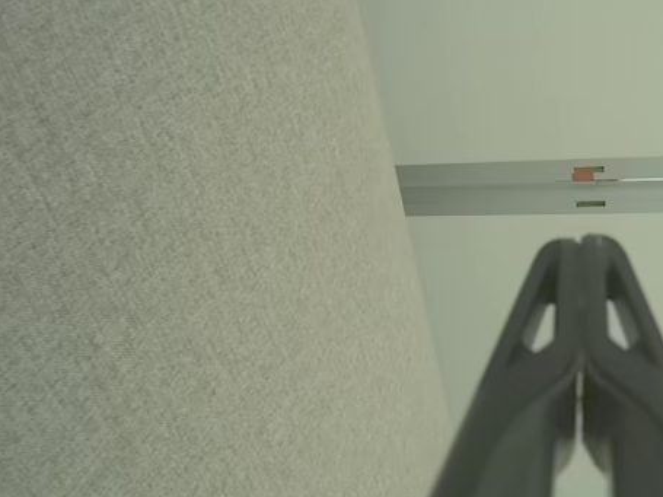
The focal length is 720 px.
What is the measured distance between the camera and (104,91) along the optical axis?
23.2 centimetres

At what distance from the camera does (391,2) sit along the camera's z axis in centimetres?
73.6

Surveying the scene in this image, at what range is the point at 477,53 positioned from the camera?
2.405 feet

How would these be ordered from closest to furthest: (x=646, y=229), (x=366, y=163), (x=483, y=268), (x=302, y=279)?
1. (x=302, y=279)
2. (x=366, y=163)
3. (x=646, y=229)
4. (x=483, y=268)

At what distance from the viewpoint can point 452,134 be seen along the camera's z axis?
2.609ft

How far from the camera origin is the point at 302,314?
0.341 metres

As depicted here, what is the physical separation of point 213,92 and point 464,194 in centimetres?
58.3

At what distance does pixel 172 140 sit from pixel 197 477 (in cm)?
11.6

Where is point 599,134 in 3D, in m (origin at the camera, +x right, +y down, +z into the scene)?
(0.286, -0.125, 0.733)

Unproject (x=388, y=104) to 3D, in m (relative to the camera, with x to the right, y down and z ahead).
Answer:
(0.062, -0.160, 0.799)

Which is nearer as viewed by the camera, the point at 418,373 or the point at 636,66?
the point at 418,373

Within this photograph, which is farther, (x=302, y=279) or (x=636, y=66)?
(x=636, y=66)

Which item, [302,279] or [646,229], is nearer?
[302,279]

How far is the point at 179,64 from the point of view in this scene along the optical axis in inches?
10.34

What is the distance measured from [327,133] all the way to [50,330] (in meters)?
0.187

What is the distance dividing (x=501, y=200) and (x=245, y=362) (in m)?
0.572

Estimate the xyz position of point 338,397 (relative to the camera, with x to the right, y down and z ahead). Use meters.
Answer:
(0.005, 0.075, 0.378)

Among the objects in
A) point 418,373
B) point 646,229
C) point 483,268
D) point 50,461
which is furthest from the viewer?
point 483,268

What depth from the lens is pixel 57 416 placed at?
0.221 meters

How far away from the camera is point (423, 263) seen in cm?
90.2

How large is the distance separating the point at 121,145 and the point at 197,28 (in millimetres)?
59

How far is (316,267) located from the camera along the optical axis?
1.168ft

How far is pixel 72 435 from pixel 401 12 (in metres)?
0.607
